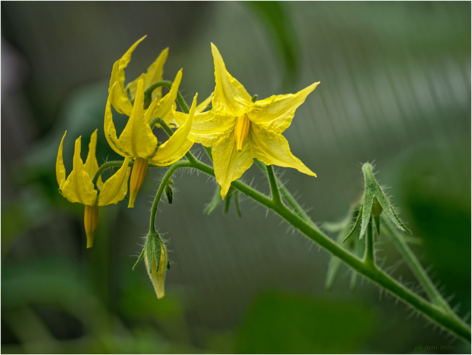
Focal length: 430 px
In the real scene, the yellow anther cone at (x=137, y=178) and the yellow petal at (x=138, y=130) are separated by 8 mm, point to point.
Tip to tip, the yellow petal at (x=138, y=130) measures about 12 mm.
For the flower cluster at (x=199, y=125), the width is 45 mm.
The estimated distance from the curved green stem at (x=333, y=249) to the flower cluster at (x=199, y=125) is 34 mm.
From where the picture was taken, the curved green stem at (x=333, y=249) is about 80 mm away.
